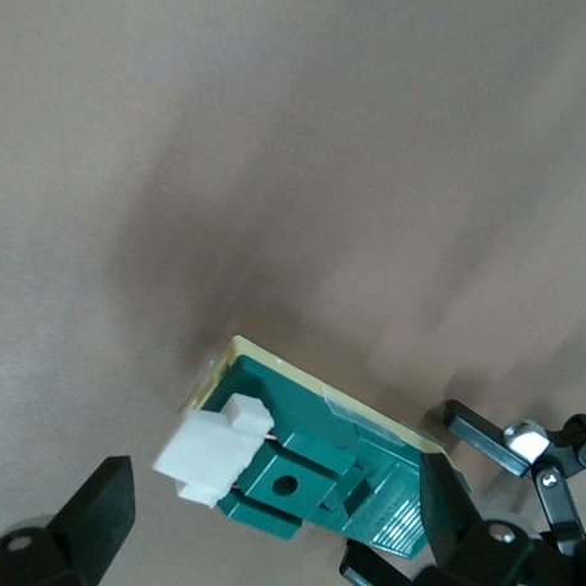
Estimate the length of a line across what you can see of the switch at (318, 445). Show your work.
True size ~ 6.2 cm
Edges: (274, 535), (344, 395)
Size in the image = sqrt((344 - 274)**2 + (535 - 395)**2) = 157 px
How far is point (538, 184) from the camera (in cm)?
20.0
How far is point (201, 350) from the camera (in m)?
0.19
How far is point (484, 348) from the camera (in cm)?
22.4
